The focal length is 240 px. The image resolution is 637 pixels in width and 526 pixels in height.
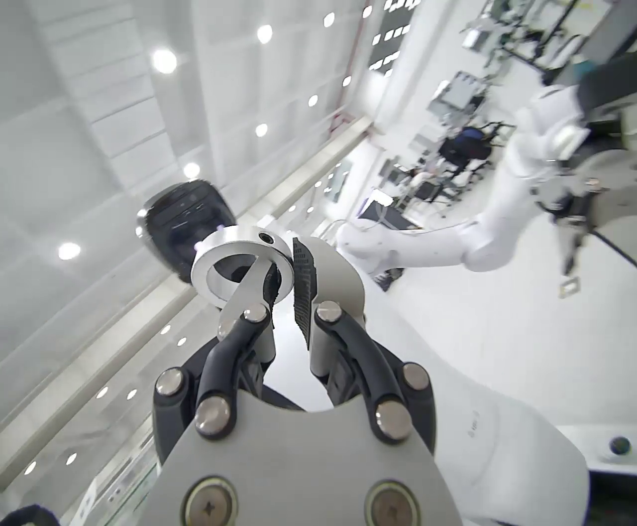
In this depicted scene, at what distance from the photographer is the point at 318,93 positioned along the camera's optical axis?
18.433ft

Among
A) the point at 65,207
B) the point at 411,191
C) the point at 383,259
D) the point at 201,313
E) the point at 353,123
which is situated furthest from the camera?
the point at 353,123

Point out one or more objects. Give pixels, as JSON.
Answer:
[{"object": "silver metal ring", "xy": [233, 235]}]

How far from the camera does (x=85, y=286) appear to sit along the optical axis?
3717mm

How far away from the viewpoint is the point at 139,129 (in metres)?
3.247

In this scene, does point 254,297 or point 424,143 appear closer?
point 254,297

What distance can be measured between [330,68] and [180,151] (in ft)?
13.573

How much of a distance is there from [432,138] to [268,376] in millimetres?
6800

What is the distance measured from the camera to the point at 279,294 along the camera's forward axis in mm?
134

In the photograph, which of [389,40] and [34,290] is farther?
[389,40]

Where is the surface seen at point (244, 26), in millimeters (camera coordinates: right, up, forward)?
(-887, 3507, 3450)

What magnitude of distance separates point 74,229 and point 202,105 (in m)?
2.602

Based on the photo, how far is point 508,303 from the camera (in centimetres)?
162.6

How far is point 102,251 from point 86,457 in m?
4.557

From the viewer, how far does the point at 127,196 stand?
3587 millimetres

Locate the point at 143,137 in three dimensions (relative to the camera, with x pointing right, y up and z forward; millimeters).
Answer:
(-2281, 1683, 3340)

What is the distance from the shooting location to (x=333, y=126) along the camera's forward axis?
7039 mm

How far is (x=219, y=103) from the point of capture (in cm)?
387.2
